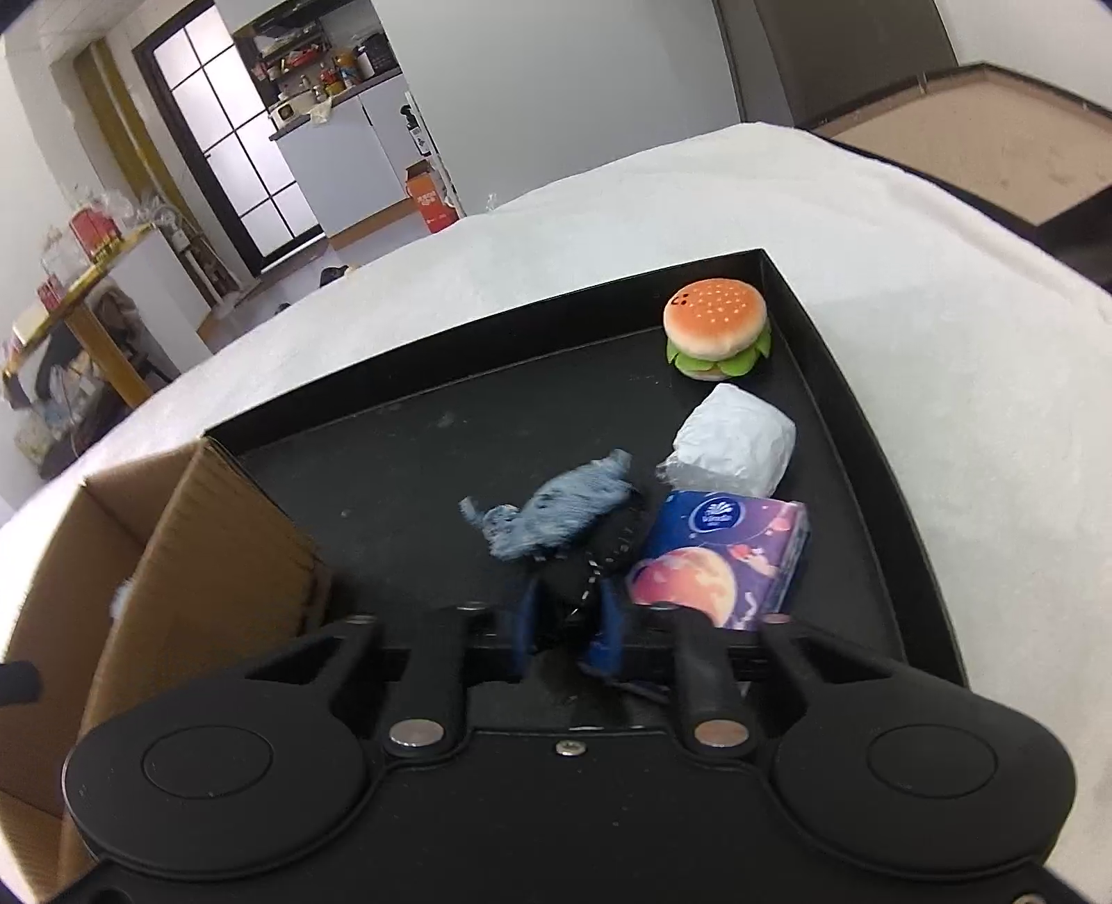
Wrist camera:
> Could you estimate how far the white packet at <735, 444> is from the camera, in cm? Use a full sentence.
Along the camera's viewing axis, the white packet at <735, 444> is 16.7 cm out.
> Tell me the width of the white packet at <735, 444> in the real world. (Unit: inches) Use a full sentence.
The estimated width of the white packet at <735, 444> is 1.6 in.
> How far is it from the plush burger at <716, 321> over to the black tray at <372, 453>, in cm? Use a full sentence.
A string stretched from the plush burger at <716, 321> to the black tray at <372, 453> would measure 19.1 cm.
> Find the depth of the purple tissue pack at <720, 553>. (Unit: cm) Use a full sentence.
The camera is separated from the purple tissue pack at <720, 553> by 15.0 cm.
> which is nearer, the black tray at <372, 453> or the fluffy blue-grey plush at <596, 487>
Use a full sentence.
Looking at the black tray at <372, 453> and the fluffy blue-grey plush at <596, 487>, what sits nearer the lens is the fluffy blue-grey plush.
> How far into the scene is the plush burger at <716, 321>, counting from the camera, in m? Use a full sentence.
Seen from the camera, the plush burger at <716, 321> lies at a depth of 0.208 m.
